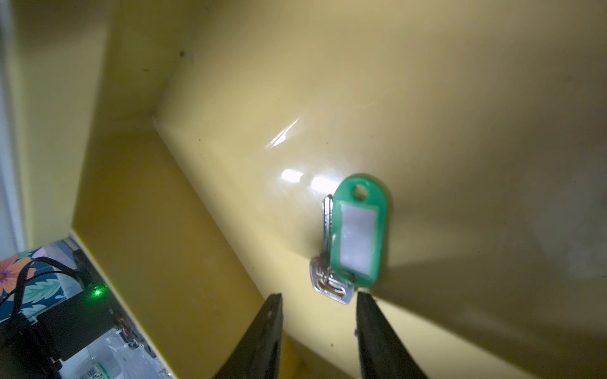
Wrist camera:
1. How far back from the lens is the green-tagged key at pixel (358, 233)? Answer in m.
Somewhere near 0.091 m.
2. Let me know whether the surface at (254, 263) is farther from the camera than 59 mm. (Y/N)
Y.
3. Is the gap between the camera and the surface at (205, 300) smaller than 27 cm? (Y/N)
Y.
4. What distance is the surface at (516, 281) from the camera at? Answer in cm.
Maybe 7.5 cm.
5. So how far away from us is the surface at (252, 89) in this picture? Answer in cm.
Close to 9.2 cm.
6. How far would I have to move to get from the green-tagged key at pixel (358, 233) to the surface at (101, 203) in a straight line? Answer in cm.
Roughly 11.6 cm in a straight line.
